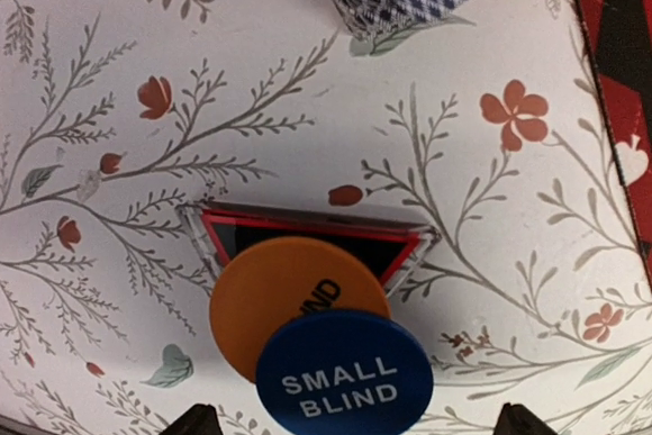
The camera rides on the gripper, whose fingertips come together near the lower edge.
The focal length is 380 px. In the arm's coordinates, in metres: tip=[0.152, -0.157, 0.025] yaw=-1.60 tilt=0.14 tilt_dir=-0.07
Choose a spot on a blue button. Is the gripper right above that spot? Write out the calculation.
Blue button: pixel (344, 379)
Going straight down, the gripper lands at: (357, 413)
Gap right in the image ≈ -0.003 m
Gap up in the image ≈ 0.012 m
Image right, in the arm's axes = (cos(yaw), sin(yaw)) = (cos(-1.60), sin(-1.60)) = (-0.029, -1.000)
Image up, in the arm's axes = (-sin(yaw), cos(yaw)) = (1.000, -0.029)
Move = gap right · image right + gap up · image up = -0.003 · (-0.029, -1.000) + 0.012 · (1.000, -0.029) = (0.012, 0.003) m
New position = tip + move = (0.152, -0.157) + (0.012, 0.003) = (0.164, -0.154) m
Distance to move = √(0.012² + 0.003²) = 0.012 m
Lined up (within 0.02 m)? 0.012 < 0.02, so yes
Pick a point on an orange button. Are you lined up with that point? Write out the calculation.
Orange button: pixel (270, 295)
Going straight down, the gripper lands at: (357, 413)
Gap right in the image ≈ -0.022 m
Gap up in the image ≈ 0.035 m
Image right, in the arm's axes = (cos(yaw), sin(yaw)) = (cos(-1.60), sin(-1.60)) = (-0.029, -1.000)
Image up, in the arm's axes = (-sin(yaw), cos(yaw)) = (1.000, -0.029)
Move = gap right · image right + gap up · image up = -0.022 · (-0.029, -1.000) + 0.035 · (1.000, -0.029) = (0.036, 0.021) m
New position = tip + move = (0.152, -0.157) + (0.036, 0.021) = (0.188, -0.136) m
Distance to move = √(0.036² + 0.021²) = 0.042 m
Lined up (within 0.02 m)? 0.042 ≥ 0.02, so no
